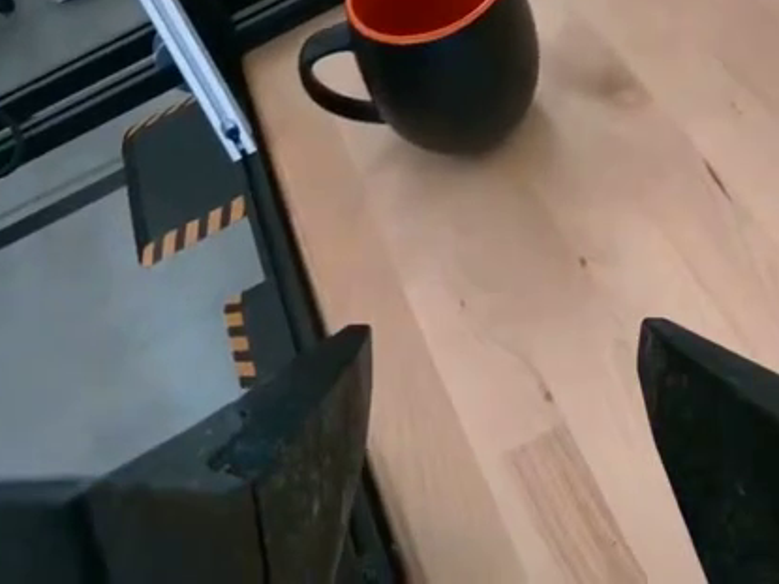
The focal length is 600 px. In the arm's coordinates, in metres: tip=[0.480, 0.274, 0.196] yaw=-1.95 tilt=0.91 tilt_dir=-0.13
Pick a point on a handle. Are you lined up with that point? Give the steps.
Handle: pixel (329, 40)
Going straight down, the gripper lands at: (604, 486)
Gap right in the image ~ -0.114 m
Gap up in the image ~ 0.221 m
Image right, in the arm's axes = (cos(yaw), sin(yaw)) = (cos(-1.95), sin(-1.95)) = (-0.370, -0.929)
Image up, in the arm's axes = (-sin(yaw), cos(yaw)) = (0.929, -0.370)
Move = gap right * image right + gap up * image up = -0.114 * (-0.370, -0.929) + 0.221 * (0.929, -0.370) = (0.247, 0.024) m
Goal = tip + move = (0.480, 0.274) + (0.247, 0.024) = (0.727, 0.298) m
Distance to move = sqrt(0.247**2 + 0.024**2) = 0.248 m
Lined up (within 0.02 m)? 0.248 >= 0.02, so no
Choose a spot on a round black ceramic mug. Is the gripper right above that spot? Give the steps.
Round black ceramic mug: pixel (438, 79)
Going straight down, the gripper lands at: (604, 486)
Gap right in the image ~ -0.054 m
Gap up in the image ~ 0.183 m
Image right, in the arm's axes = (cos(yaw), sin(yaw)) = (cos(-1.95), sin(-1.95)) = (-0.370, -0.929)
Image up, in the arm's axes = (-sin(yaw), cos(yaw)) = (0.929, -0.370)
Move = gap right * image right + gap up * image up = -0.054 * (-0.370, -0.929) + 0.183 * (0.929, -0.370) = (0.190, -0.018) m
Goal = tip + move = (0.480, 0.274) + (0.190, -0.018) = (0.670, 0.256) m
Distance to move = sqrt(0.190**2 + (-0.018)**2) = 0.191 m
Lined up (within 0.02 m)? 0.191 >= 0.02, so no
